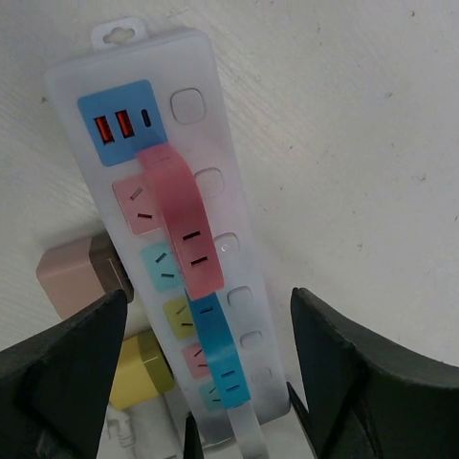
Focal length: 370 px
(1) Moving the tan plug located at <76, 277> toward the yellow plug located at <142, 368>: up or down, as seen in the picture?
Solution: down
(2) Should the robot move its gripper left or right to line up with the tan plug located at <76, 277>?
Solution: left
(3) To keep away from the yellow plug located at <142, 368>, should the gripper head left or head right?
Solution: right
